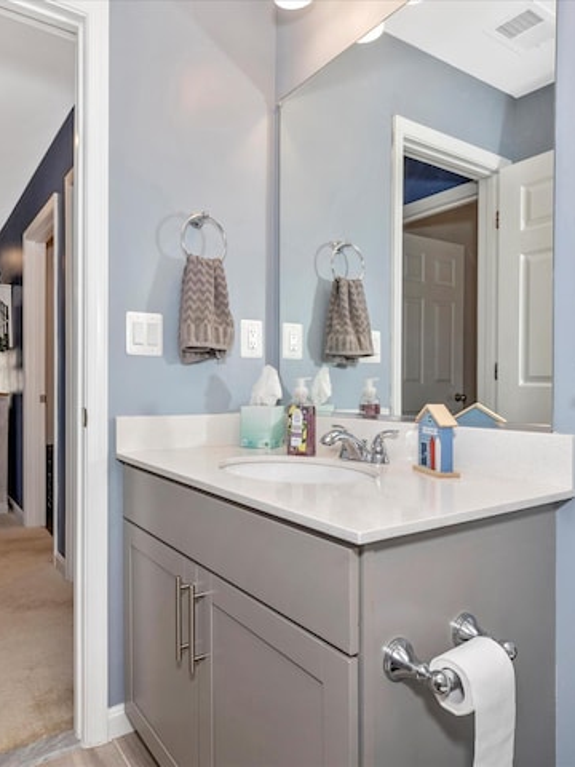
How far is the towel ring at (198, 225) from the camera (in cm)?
169.6
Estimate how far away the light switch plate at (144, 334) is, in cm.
161.9
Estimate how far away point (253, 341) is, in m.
1.841
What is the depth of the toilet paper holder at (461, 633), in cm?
77.0
